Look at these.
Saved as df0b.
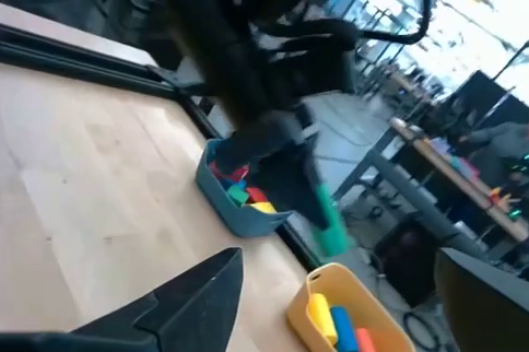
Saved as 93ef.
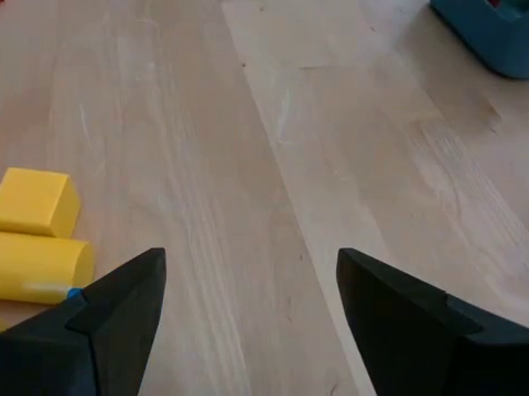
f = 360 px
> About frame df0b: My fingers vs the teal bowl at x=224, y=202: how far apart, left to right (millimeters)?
122 millimetres to the left
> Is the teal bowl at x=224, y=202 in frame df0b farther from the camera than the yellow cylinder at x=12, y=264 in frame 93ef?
yes
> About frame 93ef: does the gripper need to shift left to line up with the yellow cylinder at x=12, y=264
yes
